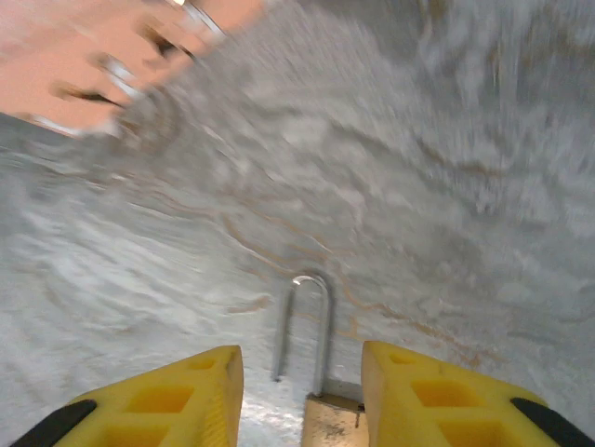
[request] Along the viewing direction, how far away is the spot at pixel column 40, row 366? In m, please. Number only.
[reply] 0.224
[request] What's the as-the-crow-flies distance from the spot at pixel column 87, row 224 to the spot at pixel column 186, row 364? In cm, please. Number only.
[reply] 18.2
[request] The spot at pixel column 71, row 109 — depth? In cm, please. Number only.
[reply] 20.6
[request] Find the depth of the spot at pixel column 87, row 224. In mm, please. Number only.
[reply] 223
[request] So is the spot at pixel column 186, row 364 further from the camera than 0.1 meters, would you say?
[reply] No.
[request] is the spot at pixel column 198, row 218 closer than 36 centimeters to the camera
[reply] Yes.
